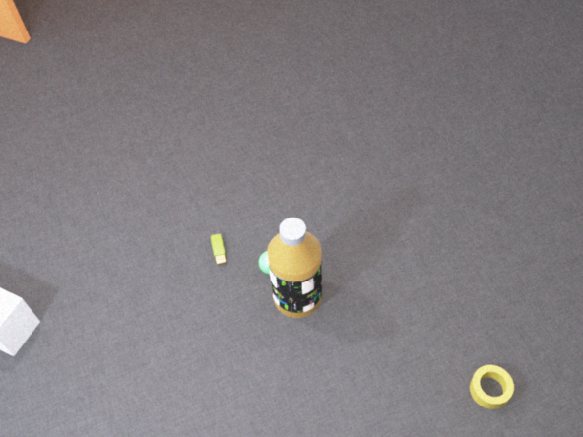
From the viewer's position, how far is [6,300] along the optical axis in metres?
0.833

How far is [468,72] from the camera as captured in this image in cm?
112.1

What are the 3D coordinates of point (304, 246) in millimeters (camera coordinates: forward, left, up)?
(772, -15, -33)

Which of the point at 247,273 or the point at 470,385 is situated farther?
the point at 247,273

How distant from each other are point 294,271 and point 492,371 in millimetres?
270

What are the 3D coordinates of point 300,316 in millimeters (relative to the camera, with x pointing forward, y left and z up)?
(871, -12, -128)

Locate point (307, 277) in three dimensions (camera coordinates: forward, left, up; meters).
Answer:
(0.793, -0.019, -0.070)

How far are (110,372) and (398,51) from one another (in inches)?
28.01

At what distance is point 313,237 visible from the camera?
2.625ft

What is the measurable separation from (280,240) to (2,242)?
445 mm

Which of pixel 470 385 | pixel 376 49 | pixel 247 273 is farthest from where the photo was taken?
pixel 376 49

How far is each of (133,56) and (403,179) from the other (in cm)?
53.3

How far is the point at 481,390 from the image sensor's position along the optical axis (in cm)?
78.8

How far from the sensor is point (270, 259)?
2.599ft

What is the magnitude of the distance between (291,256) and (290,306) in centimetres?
10.4

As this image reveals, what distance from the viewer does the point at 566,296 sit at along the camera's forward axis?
0.874 metres

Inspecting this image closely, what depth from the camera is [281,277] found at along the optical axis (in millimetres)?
794

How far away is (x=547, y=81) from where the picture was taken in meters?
1.101

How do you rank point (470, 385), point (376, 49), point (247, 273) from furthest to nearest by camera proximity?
point (376, 49) > point (247, 273) > point (470, 385)

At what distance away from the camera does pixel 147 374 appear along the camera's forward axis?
2.751 ft

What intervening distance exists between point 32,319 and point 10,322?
4.1 centimetres
